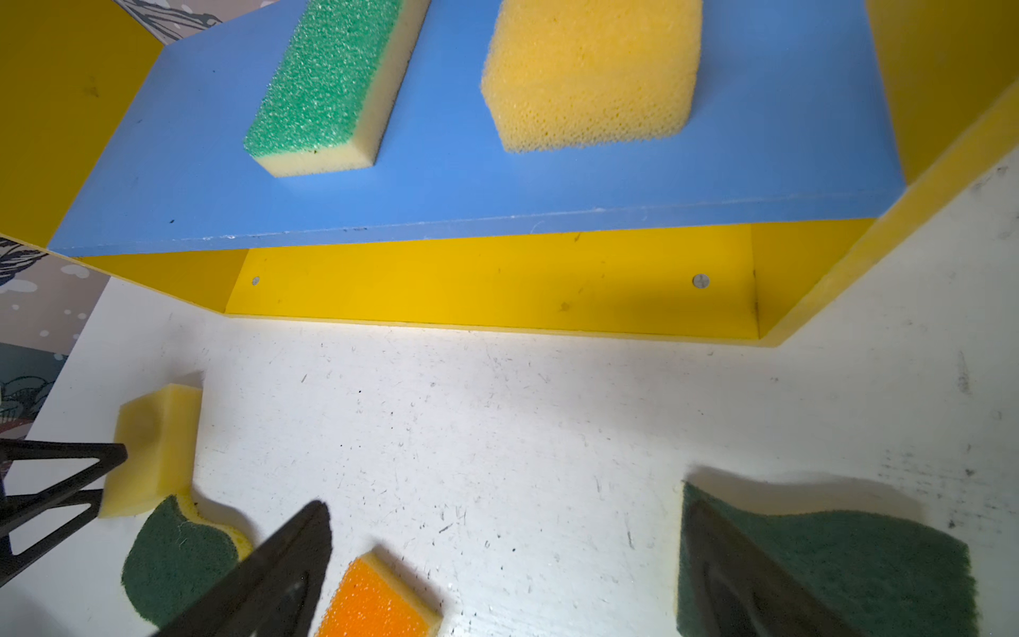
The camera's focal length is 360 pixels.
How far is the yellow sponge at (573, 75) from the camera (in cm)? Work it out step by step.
Physical size ≈ 6.9 cm
Opposite edges: (483, 75), (696, 75)
Apparent size = 696 − 483 = 213 px
Depth = focal length × physical size / apparent size = 360 × 6.9 / 213 = 11.7 cm
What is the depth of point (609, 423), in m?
0.234
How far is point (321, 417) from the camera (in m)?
0.311
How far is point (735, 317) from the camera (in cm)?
22.0
